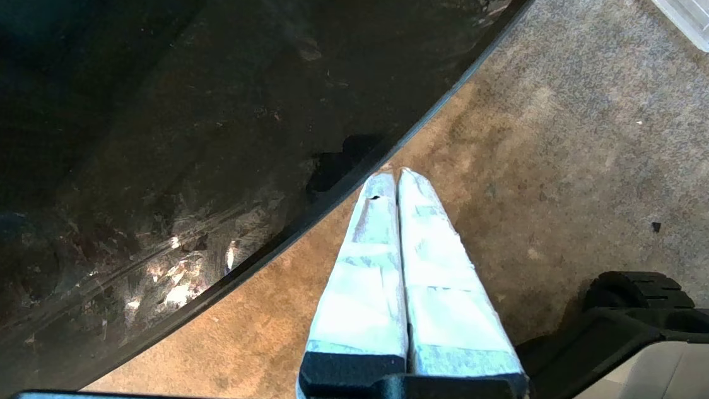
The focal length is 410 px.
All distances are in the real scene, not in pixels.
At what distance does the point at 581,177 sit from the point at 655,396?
1.019 feet

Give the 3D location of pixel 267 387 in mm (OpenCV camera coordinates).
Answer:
(-123, 267, 576)

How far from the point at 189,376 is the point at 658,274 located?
628mm

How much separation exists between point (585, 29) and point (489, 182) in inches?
9.28

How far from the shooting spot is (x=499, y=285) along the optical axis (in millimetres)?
562

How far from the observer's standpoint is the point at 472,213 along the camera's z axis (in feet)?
1.823

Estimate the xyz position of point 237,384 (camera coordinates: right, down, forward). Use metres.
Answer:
(-0.166, 0.262, 0.576)

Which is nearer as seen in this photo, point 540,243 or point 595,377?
point 595,377

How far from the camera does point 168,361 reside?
1.888 feet

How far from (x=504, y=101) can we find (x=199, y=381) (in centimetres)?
57.3

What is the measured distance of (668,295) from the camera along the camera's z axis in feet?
1.479

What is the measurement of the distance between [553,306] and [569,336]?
207 mm

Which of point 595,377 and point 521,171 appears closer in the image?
point 595,377

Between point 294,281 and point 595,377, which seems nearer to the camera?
point 595,377

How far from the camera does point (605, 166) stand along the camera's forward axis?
548 mm

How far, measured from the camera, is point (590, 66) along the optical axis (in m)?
0.540

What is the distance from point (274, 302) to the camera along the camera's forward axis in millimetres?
567

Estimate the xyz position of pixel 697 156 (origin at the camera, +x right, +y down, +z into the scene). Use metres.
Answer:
(0.464, -0.058, 0.545)

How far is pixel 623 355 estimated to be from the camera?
1.020ft

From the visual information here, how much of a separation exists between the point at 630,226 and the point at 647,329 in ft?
0.945

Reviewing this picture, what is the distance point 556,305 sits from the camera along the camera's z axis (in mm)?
562
